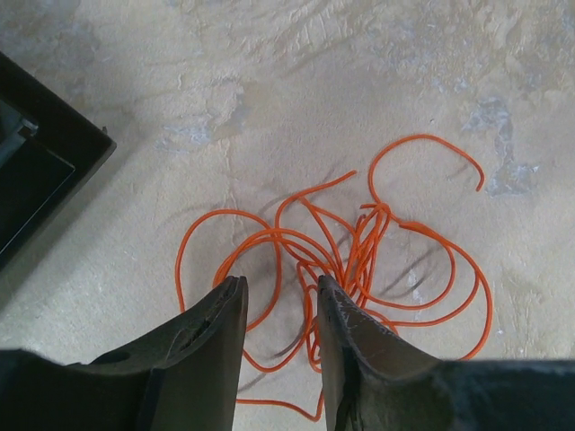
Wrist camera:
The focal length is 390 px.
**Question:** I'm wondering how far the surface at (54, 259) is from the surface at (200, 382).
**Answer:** about 11.5 cm

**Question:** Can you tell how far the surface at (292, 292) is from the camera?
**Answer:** about 18.5 cm

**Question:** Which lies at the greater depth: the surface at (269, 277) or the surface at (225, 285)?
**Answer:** the surface at (269, 277)

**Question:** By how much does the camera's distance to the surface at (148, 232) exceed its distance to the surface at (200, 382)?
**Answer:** about 9.1 cm

